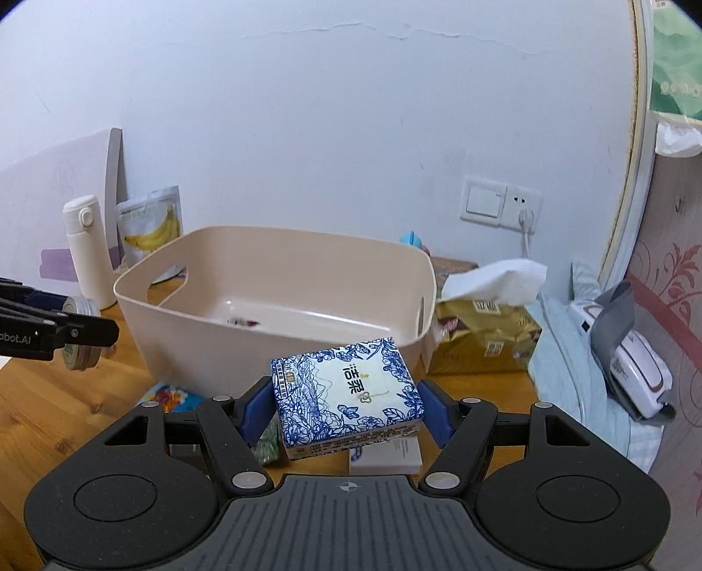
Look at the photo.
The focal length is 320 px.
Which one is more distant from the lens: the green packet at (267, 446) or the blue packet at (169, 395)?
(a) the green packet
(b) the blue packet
b
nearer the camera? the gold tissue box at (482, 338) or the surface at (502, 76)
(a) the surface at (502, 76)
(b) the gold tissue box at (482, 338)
b
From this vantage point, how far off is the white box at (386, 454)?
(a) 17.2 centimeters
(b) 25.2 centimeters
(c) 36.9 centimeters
b
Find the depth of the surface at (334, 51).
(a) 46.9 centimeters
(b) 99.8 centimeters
a
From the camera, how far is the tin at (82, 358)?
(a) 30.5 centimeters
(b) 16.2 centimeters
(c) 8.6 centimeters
b
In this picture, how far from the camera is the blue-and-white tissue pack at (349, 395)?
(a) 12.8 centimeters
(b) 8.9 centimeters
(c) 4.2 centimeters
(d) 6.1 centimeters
a
